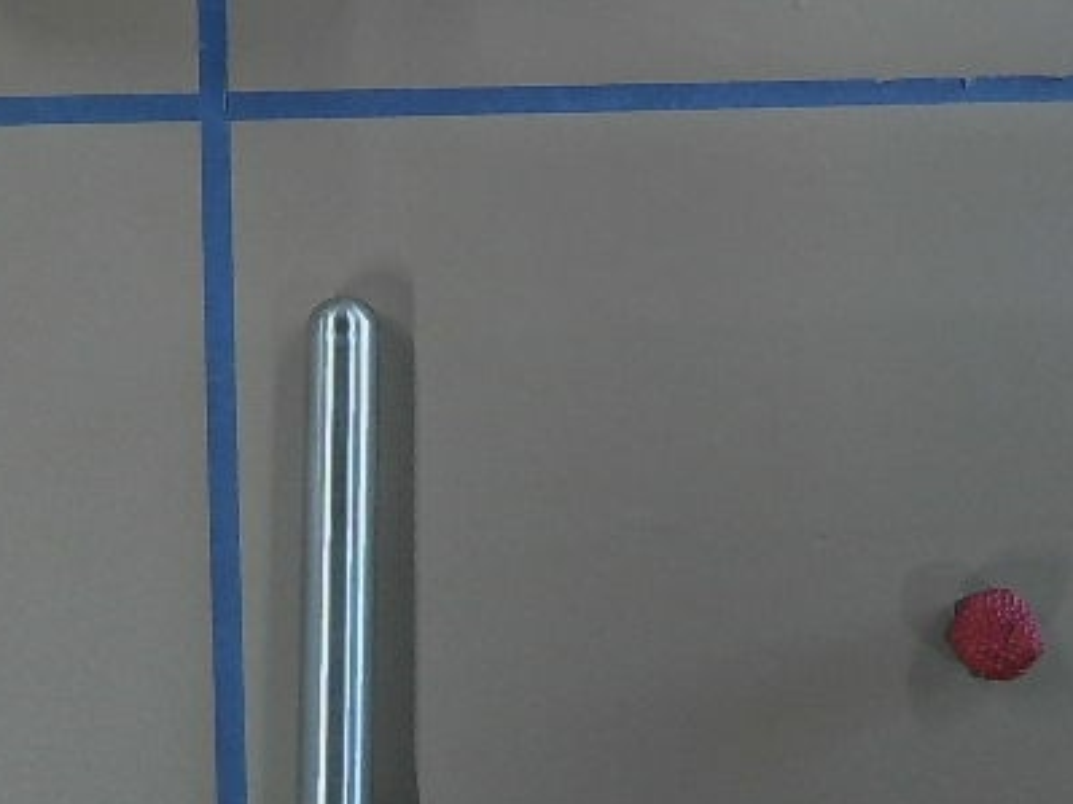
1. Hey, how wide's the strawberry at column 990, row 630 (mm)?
31 mm
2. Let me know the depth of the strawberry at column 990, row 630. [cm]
41.9 cm
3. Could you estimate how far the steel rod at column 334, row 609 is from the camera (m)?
0.408 m
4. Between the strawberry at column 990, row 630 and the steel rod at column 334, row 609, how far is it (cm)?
21.8 cm
